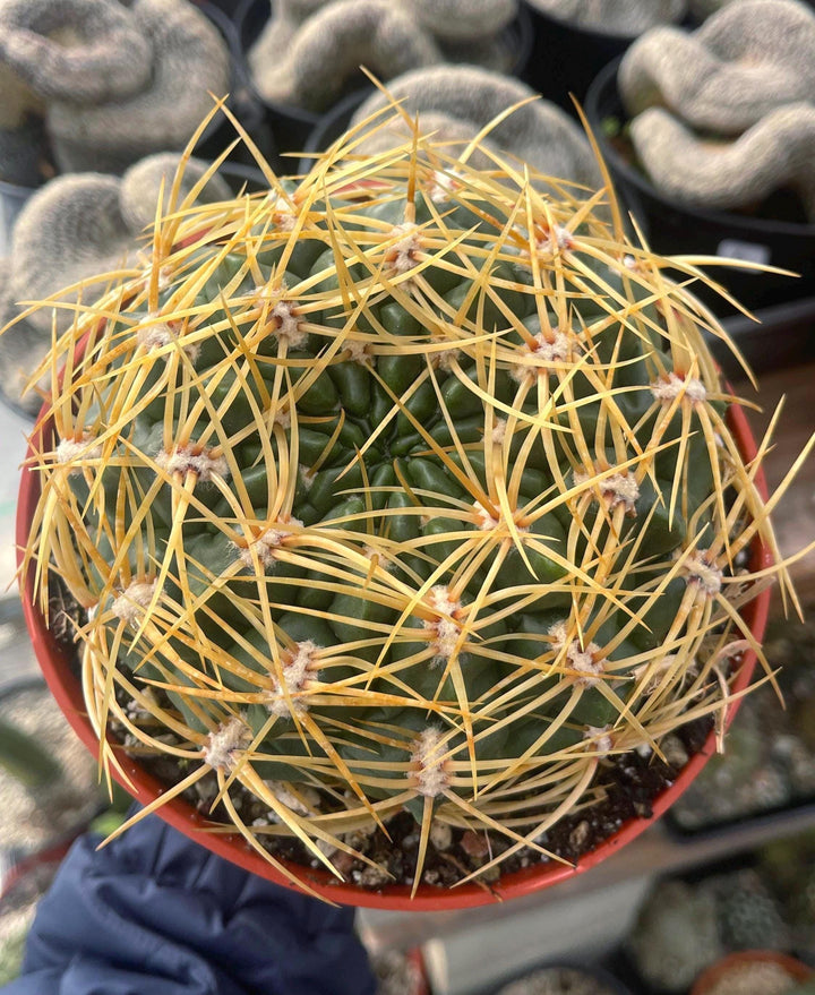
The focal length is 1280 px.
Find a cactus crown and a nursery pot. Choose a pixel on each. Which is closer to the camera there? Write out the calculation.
Cactus crown: pixel (397, 496), depth ≈ 25.4 cm
Nursery pot: pixel (323, 881), depth ≈ 29.1 cm
Compare the depths: 25.4 < 29.1
Answer: cactus crown
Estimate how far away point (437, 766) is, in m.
0.252
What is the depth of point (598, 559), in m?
0.240
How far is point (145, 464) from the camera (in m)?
0.251
